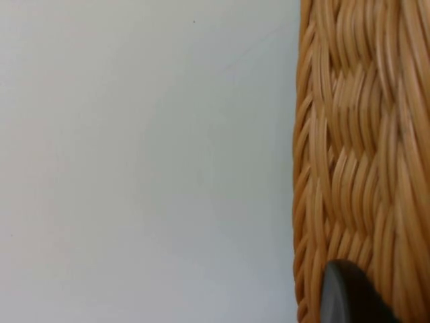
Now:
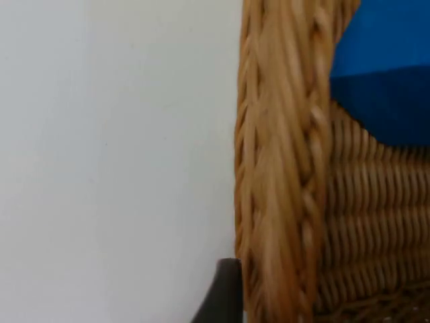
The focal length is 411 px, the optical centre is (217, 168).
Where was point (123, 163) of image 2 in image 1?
[82, 68]
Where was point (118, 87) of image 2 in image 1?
[82, 20]
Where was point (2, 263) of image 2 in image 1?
[1, 114]
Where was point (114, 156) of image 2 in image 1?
[77, 62]
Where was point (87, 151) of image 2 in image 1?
[59, 55]
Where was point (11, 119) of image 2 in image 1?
[15, 29]
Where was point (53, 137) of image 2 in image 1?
[39, 44]
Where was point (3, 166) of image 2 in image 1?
[7, 56]
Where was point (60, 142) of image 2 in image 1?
[42, 47]
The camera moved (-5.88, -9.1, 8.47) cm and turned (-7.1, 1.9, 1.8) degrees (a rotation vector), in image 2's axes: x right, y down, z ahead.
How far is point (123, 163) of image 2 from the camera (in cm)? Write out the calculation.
Same point in image 1: (82, 68)
Lens distortion: small
Without the rotation = (82, 68) rotated by (7.1, -1.9, -1.8) degrees = (57, 15)
Disparity in y = 15 − 163 = -148 px
Pixels from centre = 15 − 168 = -153 px
Depth = (focal length × move down − pixels from centre × move ahead) / disparity = (411 × (-9.1) − (-153) × 8.47) / (-148) = (-3740.1 − (-1295.91)) / (-148) = -2444.19 / (-148) = 16.5 cm
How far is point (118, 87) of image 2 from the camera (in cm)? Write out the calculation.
Same point in image 1: (82, 20)
Lens distortion: small
Without the rotation = (82, 20) rotated by (7.1, -1.9, -1.8) degrees = (53, -38)
Disparity in y = -38 − 87 = -125 px
Pixels from centre = -38 − 168 = -206 px
Depth = (focal length × move down − pixels from centre × move ahead) / disparity = (411 × (-9.1) − (-206) × 8.47) / (-125) = (-3740.1 − (-1744.82)) / (-125) = -1995.28 / (-125) = 16.0 cm
